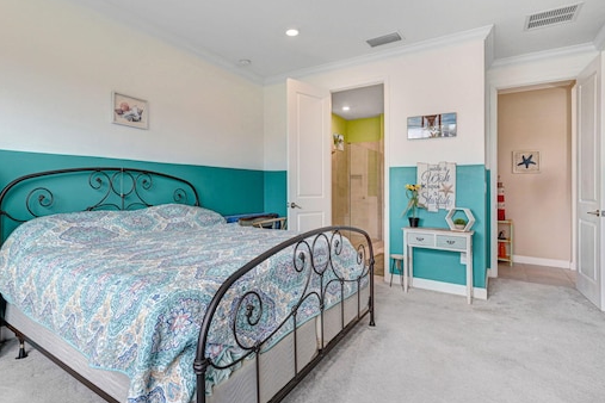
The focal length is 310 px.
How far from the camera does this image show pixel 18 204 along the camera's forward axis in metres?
2.13

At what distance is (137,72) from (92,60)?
42 centimetres

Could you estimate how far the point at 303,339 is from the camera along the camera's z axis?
1.77m

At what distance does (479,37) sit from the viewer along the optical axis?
331 centimetres

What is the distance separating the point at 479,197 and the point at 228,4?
311cm

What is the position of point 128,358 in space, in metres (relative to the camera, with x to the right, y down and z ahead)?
(-0.63, 0.57, 1.10)

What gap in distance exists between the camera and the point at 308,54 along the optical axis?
380cm

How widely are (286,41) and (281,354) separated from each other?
3.17 meters

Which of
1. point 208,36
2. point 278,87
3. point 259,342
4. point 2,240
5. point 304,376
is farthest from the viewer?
point 278,87

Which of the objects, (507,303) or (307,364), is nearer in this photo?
(307,364)

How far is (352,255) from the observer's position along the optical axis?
7.95 ft

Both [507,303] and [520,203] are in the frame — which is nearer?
[507,303]

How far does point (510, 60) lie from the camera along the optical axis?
4013 mm

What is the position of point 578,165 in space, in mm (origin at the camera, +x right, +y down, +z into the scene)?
(2931, -407, 3668)

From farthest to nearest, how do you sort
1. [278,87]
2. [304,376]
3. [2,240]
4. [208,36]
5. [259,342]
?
[278,87] → [208,36] → [2,240] → [304,376] → [259,342]

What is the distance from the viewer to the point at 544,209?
4955 mm

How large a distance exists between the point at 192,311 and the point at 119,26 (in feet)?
9.63

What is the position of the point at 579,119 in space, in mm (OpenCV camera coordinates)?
(2928, -889, 3624)

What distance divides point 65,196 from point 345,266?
2.32 metres

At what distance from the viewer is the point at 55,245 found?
1.88m

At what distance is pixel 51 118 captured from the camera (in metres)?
2.30

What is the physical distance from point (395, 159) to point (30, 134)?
3.57 metres

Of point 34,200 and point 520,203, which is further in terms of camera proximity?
point 520,203
